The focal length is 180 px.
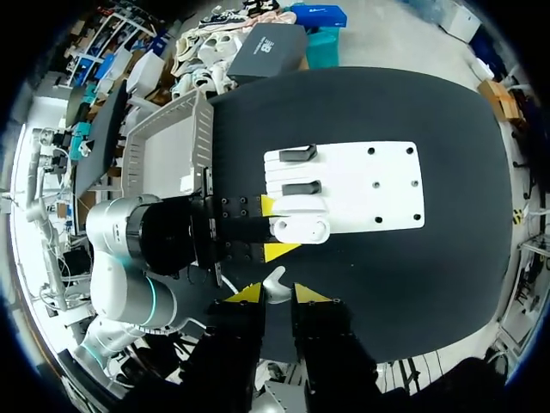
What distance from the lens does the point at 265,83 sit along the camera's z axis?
333 millimetres

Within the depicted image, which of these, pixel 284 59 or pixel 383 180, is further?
pixel 284 59

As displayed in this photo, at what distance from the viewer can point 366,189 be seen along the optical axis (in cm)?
28.8

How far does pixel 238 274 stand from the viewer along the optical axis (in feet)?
1.256

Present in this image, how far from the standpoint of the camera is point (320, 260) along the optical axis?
328 millimetres

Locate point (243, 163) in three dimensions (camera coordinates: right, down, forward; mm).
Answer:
(-73, -108, 360)

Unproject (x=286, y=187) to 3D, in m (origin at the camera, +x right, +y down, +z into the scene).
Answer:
(0.013, -0.049, 0.302)

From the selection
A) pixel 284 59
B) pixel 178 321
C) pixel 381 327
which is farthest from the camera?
pixel 178 321

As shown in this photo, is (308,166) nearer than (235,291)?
Yes

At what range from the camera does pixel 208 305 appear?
0.421 metres

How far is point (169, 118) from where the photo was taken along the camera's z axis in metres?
0.384

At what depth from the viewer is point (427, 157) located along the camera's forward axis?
25.0cm

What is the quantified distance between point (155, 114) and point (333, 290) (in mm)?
607

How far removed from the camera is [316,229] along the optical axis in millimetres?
154

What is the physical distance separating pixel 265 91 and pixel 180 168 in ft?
0.937

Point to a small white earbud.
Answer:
(275, 286)

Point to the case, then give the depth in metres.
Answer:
[301,229], 0.157 metres

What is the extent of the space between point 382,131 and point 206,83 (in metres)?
0.686

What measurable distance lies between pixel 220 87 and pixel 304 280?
76.8 cm
